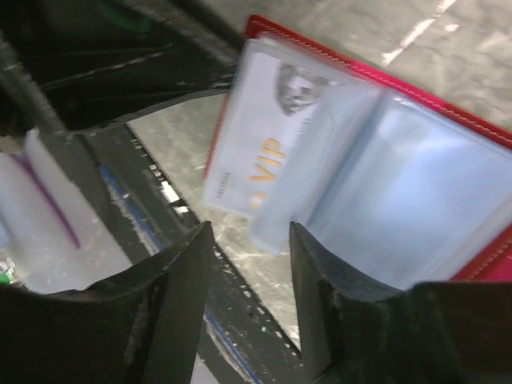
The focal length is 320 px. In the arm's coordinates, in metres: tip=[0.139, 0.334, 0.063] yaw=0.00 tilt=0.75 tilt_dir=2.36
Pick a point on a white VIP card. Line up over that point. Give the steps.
White VIP card: pixel (282, 83)
Going straight down, the gripper lands at: (291, 201)
Offset right in the picture ≈ 0.003 m
Offset up in the picture ≈ 0.065 m
Picture right, in the arm's axes = (cos(yaw), sin(yaw)) = (cos(0.00), sin(0.00)) = (1.000, 0.000)
Picture up, in the arm's axes = (-sin(yaw), cos(yaw)) = (0.000, 1.000)
Move = offset right × picture right + offset up × picture up = 0.003 × (1.000, 0.000) + 0.065 × (0.000, 1.000) = (0.003, 0.065) m
Goal = tip + move = (0.139, 0.334) + (0.003, 0.065) = (0.142, 0.399) m
Length of the move = √(0.003² + 0.065²) = 0.065 m
Already lined up (within 0.02 m)? 0.065 ≥ 0.02, so no
